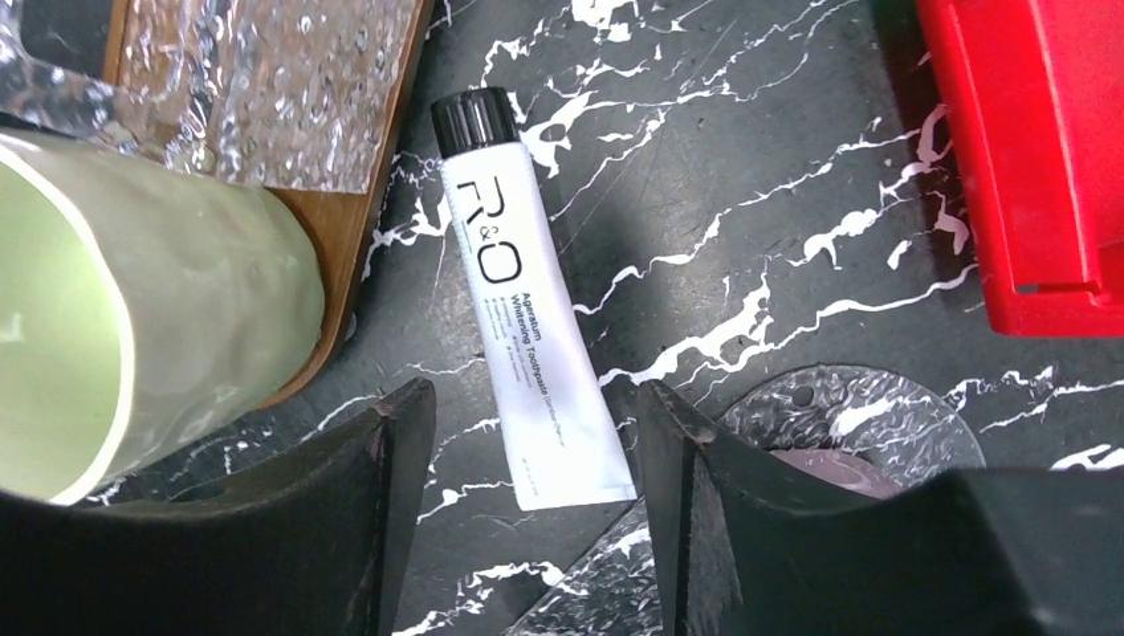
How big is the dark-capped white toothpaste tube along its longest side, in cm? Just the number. 15.8
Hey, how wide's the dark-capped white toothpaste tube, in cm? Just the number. 3.4
